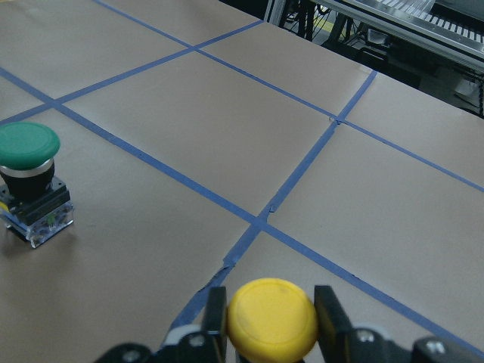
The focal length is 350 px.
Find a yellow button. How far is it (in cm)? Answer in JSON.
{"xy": [271, 314], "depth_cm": 13.9}
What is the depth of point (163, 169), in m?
0.32
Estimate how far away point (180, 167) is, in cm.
32.4
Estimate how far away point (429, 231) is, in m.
0.34
